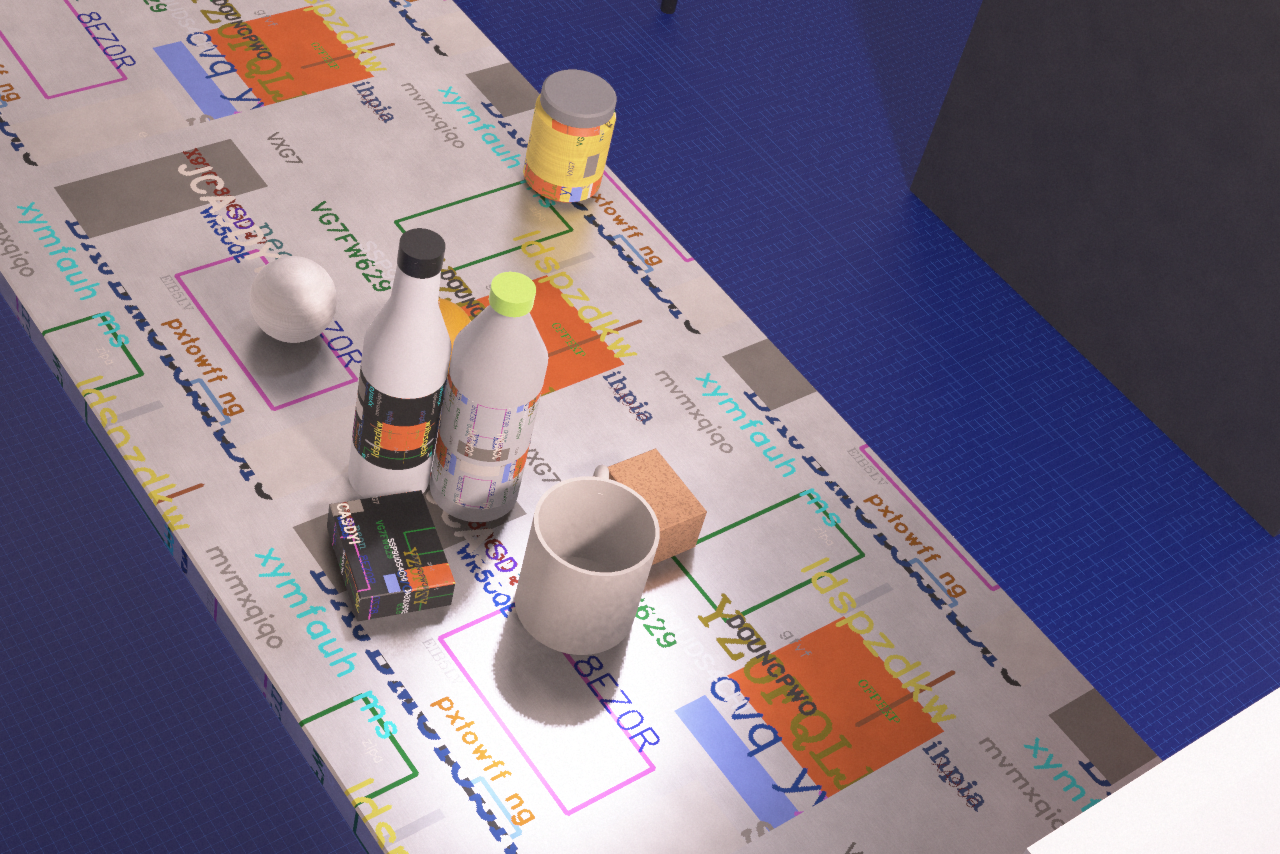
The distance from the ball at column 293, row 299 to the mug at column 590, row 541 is 1.0 ft.
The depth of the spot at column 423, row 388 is 4.2 ft.
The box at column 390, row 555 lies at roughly 4.3 ft from the camera.
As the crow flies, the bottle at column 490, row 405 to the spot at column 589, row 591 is 0.5 ft.
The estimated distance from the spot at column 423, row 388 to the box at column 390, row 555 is 0.4 ft.
